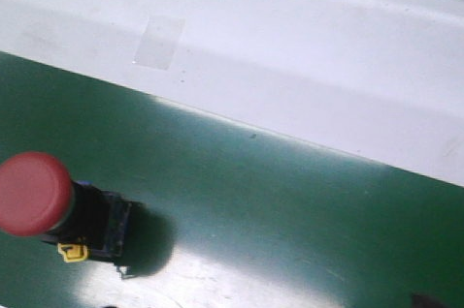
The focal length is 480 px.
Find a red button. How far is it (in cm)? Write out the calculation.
Location: (29, 187)
Opposite edges: (29, 152), (29, 234)
Size in pixels = 234 - 152 = 82 px
Physical size ~ 3.5 cm
Distance from the camera = focal length * physical size / size in pixels = 480 * 3.5 / 82 = 20.5 cm
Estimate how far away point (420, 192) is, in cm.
25.8
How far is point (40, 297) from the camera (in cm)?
27.0
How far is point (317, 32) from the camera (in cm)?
37.1
